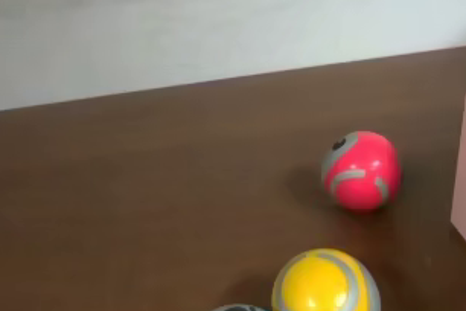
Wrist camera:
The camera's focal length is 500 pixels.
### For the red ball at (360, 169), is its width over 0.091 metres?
no

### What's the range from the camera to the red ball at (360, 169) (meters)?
0.348 metres

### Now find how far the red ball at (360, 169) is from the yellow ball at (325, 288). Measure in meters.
0.120 metres

